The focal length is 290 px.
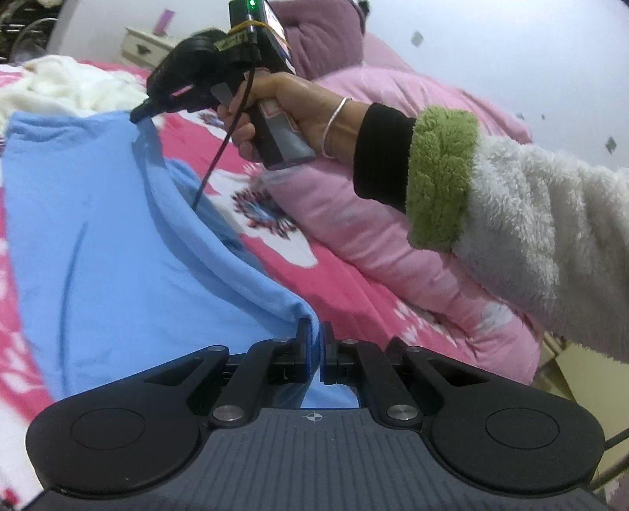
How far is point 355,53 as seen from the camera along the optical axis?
759 mm

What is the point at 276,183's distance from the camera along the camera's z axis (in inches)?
16.62

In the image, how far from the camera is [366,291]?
37.2 cm

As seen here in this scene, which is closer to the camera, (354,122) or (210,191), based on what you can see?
(354,122)

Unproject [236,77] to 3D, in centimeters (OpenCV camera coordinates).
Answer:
(-7.1, -15.9, 21.5)

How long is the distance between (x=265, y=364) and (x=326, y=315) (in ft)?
0.675

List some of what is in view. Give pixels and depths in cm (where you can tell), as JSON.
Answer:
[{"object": "blue shirt", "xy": [109, 244], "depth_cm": 17.8}, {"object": "fluffy sleeve", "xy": [511, 204]}]

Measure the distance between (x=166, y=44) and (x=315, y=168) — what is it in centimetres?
129.6

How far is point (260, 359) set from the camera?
8.8cm

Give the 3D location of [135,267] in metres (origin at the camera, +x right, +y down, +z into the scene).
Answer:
(-0.129, 0.006, 0.180)

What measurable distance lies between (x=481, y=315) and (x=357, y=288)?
26.7cm

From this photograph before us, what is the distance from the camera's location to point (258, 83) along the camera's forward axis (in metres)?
0.210

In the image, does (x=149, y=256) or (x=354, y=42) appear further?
(x=354, y=42)

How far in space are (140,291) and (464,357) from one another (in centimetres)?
43.4

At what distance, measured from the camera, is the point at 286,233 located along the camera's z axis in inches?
14.55

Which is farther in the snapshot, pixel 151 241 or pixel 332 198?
pixel 332 198

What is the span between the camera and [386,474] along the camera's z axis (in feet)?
0.140

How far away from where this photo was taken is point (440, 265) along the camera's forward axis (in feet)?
1.436
